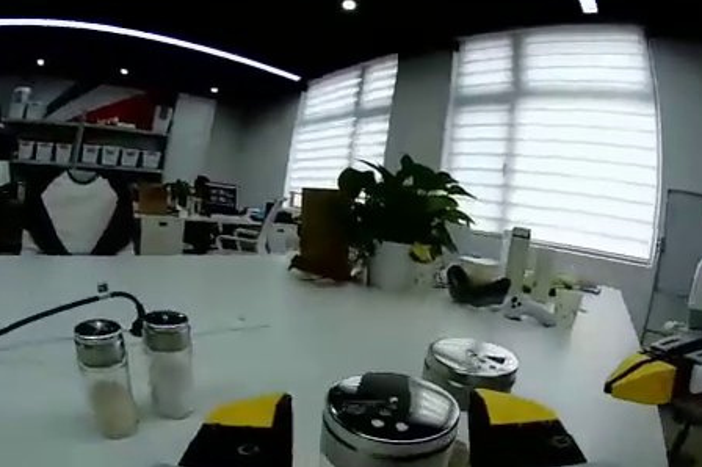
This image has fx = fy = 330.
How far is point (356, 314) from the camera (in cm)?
62.2
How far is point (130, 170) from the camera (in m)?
3.455
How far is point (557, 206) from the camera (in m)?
2.049
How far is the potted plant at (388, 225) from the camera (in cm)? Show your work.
Actual size ≈ 30.4 cm
Opposite edges: (349, 233), (461, 211)
Size in the image = √((461 - 349)² + (233 - 211)²) = 114 px
Depth = focal length · actual size / size in the image = 330 · 30.4 / 114 = 88.0 cm
